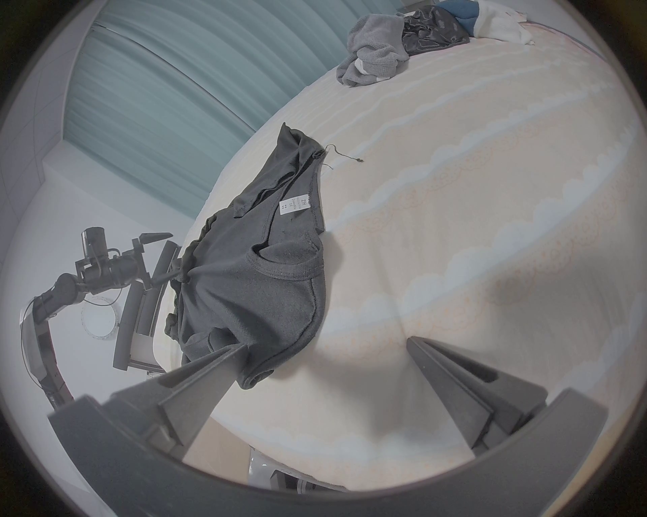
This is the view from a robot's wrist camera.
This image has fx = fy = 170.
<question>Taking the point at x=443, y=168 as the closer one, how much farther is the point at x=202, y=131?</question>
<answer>105.5 centimeters</answer>
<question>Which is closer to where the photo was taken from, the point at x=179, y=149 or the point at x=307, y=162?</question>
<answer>the point at x=307, y=162</answer>
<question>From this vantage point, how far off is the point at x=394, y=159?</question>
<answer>12.4 centimeters</answer>
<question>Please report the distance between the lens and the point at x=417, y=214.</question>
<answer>9.7 centimeters</answer>
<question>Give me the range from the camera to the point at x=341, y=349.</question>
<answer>9.2 centimeters</answer>
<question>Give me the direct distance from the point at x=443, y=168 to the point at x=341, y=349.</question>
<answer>13.3 centimeters</answer>
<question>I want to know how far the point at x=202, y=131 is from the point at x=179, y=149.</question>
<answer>36.9 centimeters</answer>
